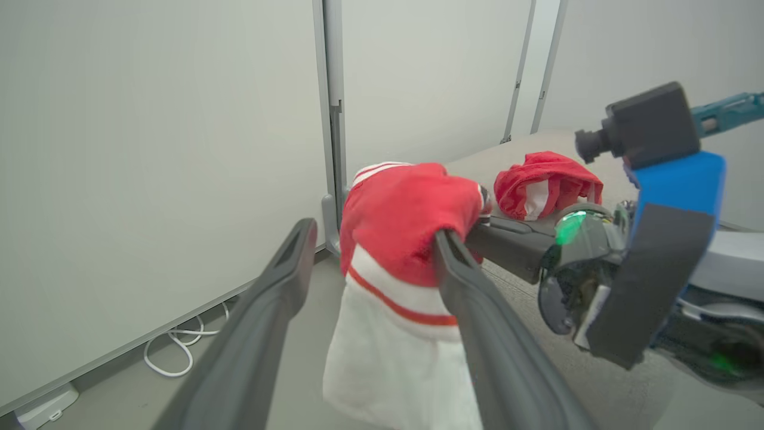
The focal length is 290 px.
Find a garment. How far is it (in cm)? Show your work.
Position in the image: (542, 186)
Endpoints: (539, 152), (554, 210)
Size in pixels = √((554 - 539)² + (210 - 152)²) = 60 px
Real size ≈ 9.5 cm
Depth = focal length × real size / size in pixels = 290 × 9.5 / 60 = 45.9 cm
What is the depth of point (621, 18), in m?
1.054
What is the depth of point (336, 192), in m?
0.895
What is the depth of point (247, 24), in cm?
56.0
